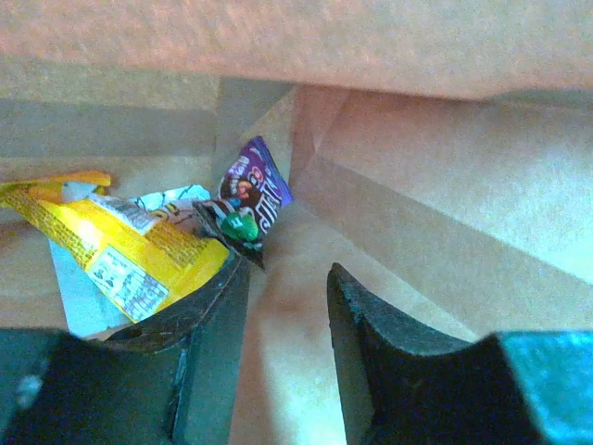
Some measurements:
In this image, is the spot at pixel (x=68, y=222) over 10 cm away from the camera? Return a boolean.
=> True
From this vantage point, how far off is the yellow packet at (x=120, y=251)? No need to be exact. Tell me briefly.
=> Its depth is about 20 cm.
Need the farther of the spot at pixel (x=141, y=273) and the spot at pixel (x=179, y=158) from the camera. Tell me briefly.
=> The spot at pixel (x=179, y=158), it's more distant.
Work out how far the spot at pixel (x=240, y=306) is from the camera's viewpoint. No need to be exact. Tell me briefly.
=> It's 13 cm away.
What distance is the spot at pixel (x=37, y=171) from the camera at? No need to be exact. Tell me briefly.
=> Approximately 24 cm.
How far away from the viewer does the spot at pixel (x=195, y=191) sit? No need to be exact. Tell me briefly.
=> 28 cm, roughly.
